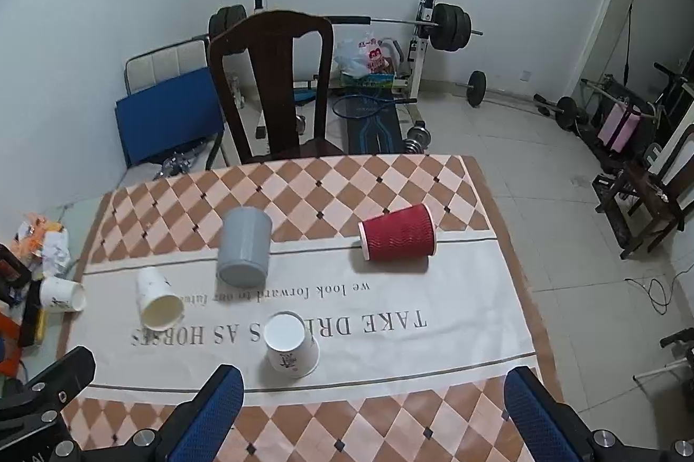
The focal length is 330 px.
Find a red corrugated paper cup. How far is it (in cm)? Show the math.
Position in the image: (398, 234)
Opposite edges: (361, 243), (435, 228)
Span in pixels = √((435 − 361)² + (243 − 228)²) = 76 px
Actual span ≈ 11.7 cm
Depth = focal length × actual span / span in pixels = 330 × 11.7 / 76 = 50.8 cm
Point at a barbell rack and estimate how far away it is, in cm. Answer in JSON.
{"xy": [428, 32], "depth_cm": 158.3}
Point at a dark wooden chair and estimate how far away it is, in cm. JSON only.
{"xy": [273, 82], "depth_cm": 94.8}
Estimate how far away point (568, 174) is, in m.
1.947
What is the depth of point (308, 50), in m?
1.874
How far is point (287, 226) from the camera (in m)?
0.574
